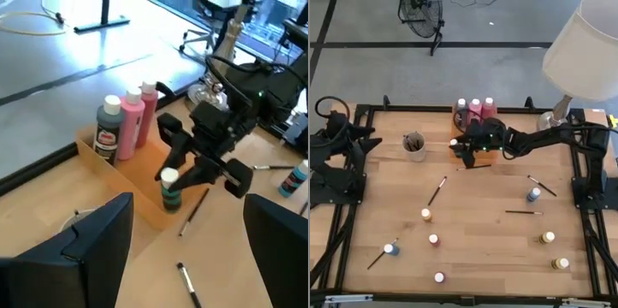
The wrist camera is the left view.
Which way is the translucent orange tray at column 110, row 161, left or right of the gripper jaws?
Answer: My answer: left.
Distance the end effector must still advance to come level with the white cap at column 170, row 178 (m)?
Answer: Around 0.289 meters to go.
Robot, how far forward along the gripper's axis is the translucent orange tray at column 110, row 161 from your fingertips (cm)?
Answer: 40.9 centimeters ahead.
